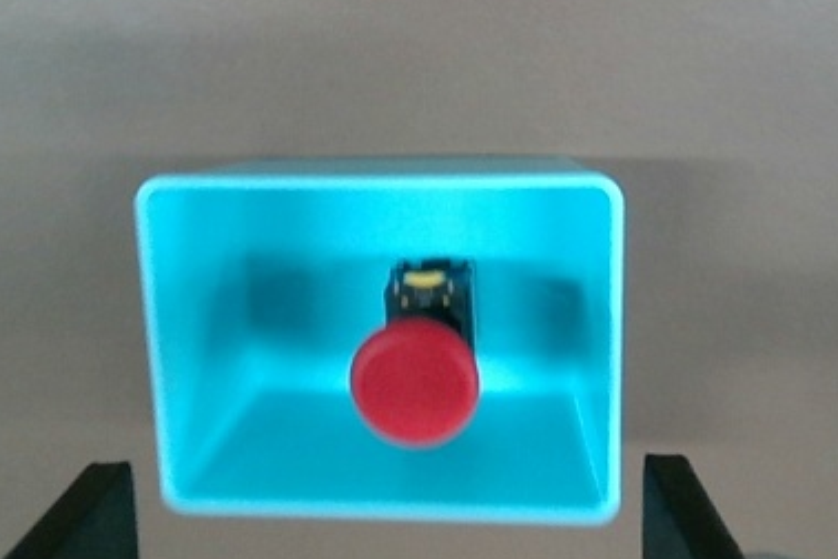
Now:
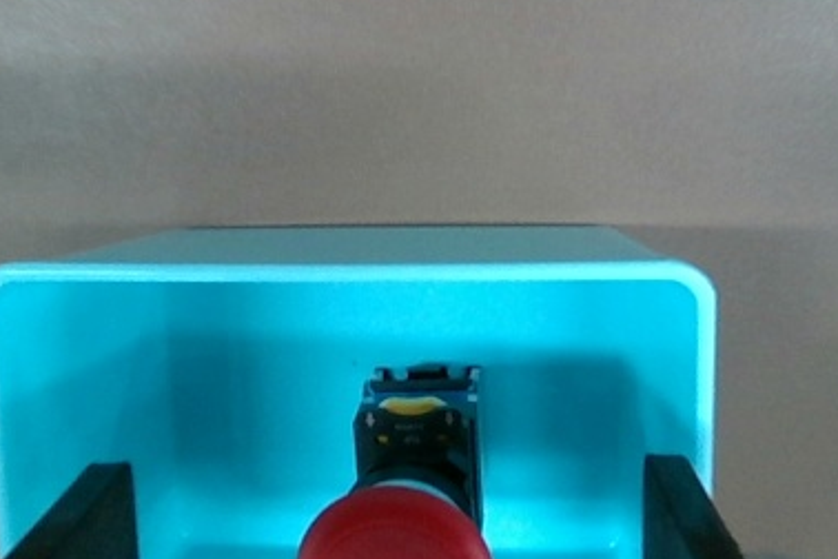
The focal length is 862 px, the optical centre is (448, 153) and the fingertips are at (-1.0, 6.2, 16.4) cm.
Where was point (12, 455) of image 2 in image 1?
[159, 307]
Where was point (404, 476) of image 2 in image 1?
[419, 318]
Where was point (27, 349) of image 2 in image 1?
[165, 238]
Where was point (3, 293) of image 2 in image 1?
[152, 198]
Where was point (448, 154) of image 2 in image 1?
[451, 103]
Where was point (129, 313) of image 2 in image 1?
[225, 218]
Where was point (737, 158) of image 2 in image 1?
[660, 107]
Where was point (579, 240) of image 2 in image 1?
[541, 163]
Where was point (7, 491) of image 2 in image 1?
[158, 329]
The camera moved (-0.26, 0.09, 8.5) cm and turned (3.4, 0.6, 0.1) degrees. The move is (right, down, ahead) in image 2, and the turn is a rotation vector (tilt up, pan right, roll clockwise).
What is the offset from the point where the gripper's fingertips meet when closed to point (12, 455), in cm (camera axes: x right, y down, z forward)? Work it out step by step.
In image 1: (159, 307)
Lens distortion: small
Without the rotation = (159, 307) rotated by (-3.4, -0.6, -0.1) degrees = (146, 362)
Parallax in x = 146 - 12 = 134 px
Pixels from centre = 146 - 448 = -302 px
Depth = (focal length * move right - pixels from centre * move ahead) / parallax = (862 * (-0.26) - (-302) * 8.5) / 134 = (-224.12 - (-2567)) / 134 = 2342.88 / 134 = 17.5 cm
Right of the camera = (x - centre x) * depth / focal length = (12 - 448) * 17.5 / 862 = -8.9 cm
Down from the camera = (y - centre y) * depth / focal length = (455 - 153) * 17.5 / 862 = 6.1 cm
From the fingertips = (right, down, depth) - fingertips = (-8.9, 6.1, 17.5) - (-1.0, 6.2, 16.4) = (-7.9, -0.1, 1.1) cm
Is that point where the fingertips would close? no
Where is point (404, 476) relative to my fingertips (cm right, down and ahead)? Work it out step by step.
In image 1: (419, 318)
Lens distortion: small
Without the rotation = (419, 318) rotated by (-3.4, -0.6, -0.1) degrees = (410, 372)
Parallax in y = 372 - 476 = -104 px
Pixels from centre = 372 - 153 = 219 px
Depth = (focal length * move down - pixels from centre * move ahead) / parallax = (862 * 0.09 - 219 * 8.5) / (-104) = (77.58 - 1861.5) / (-104) = -1783.92 / (-104) = 17.2 cm
Right of the camera = (x - centre x) * depth / focal length = (404 - 448) * 17.2 / 862 = -0.9 cm
Down from the camera = (y - centre y) * depth / focal length = (476 - 153) * 17.2 / 862 = 6.4 cm
From the fingertips = (right, down, depth) - fingertips = (-0.9, 6.4, 17.2) - (-1.0, 6.2, 16.4) = (0.1, 0.2, 0.8) cm
Is that point where the fingertips would close? maybe
